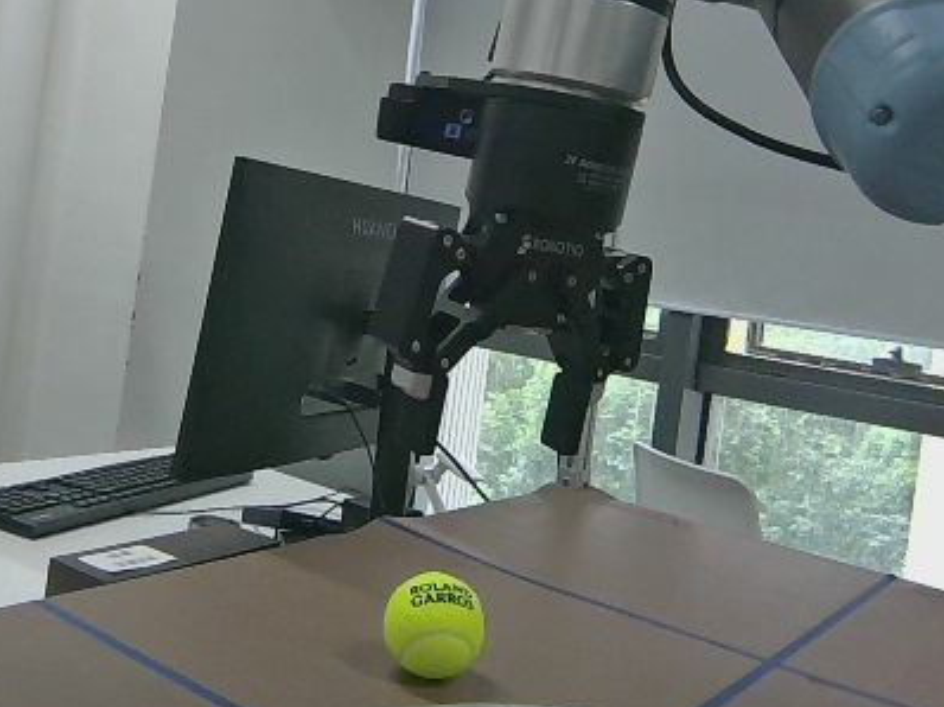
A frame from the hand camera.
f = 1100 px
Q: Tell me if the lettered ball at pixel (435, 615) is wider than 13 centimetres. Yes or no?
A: No.
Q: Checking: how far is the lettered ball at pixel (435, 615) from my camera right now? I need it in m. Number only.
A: 0.722
